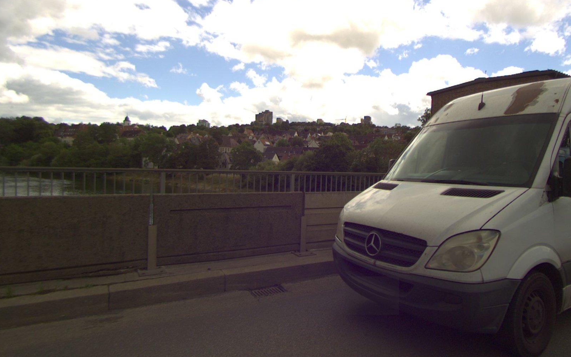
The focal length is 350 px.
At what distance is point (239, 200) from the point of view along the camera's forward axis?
481cm

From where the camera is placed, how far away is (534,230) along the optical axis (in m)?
2.88

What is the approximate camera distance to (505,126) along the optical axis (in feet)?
13.8

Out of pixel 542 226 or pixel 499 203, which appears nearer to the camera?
pixel 542 226

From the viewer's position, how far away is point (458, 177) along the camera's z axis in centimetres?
373

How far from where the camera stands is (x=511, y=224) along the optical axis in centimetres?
294

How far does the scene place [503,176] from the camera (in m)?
3.38

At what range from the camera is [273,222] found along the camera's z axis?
16.6ft

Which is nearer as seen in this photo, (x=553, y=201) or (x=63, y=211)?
(x=553, y=201)

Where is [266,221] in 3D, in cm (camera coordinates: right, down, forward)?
(-27, 58, 499)

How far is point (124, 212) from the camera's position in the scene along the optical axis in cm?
418

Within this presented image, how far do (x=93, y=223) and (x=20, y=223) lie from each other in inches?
25.0

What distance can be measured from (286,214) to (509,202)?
2.92 meters

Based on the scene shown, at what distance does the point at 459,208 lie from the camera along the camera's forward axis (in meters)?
3.28

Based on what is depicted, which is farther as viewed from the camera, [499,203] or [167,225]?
[167,225]

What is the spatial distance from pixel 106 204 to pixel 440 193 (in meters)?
3.70

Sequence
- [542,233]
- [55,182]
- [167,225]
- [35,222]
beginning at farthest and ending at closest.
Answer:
[55,182] → [167,225] → [35,222] → [542,233]

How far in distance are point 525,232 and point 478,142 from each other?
2560 mm

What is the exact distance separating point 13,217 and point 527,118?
560 centimetres

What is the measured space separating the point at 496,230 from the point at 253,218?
3.05m

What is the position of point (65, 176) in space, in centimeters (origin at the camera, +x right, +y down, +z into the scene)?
(-307, -3, 508)

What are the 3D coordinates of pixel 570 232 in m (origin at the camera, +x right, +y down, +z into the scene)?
(2.60, 0.48, 3.06)

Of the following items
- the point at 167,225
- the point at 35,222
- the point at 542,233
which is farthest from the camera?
the point at 167,225
